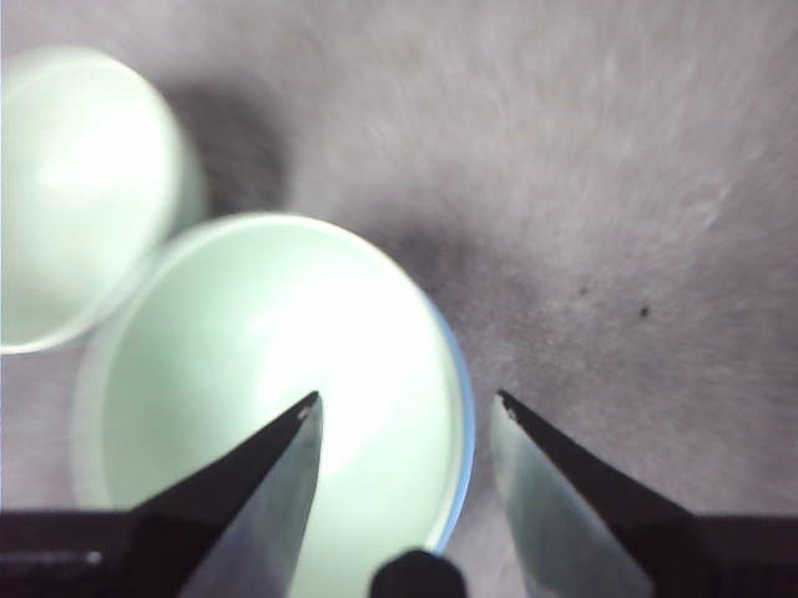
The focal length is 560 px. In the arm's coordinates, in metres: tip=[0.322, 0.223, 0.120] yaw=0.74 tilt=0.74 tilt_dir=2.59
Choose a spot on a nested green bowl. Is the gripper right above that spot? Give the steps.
Nested green bowl: pixel (263, 375)
Going straight down, the gripper lands at: (443, 427)
Gap right in the picture ≈ -0.084 m
Gap up in the picture ≈ 0.027 m
Picture right, in the arm's axes = (cos(yaw), sin(yaw)) = (cos(0.74), sin(0.74)) = (0.738, 0.674)
Picture up, in the arm's axes = (-sin(yaw), cos(yaw)) = (-0.674, 0.738)
Move = gap right * picture right + gap up * picture up = -0.084 * (0.738, 0.674) + 0.027 * (-0.674, 0.738) = (-0.080, -0.037) m
Goal = tip + move = (0.322, 0.223) + (-0.080, -0.037) = (0.242, 0.186) m
Length of the move = sqrt((-0.080)^2 + (-0.037)^2) = 0.088 m
Lined up (within 0.02 m)? 0.088 >= 0.02, so no
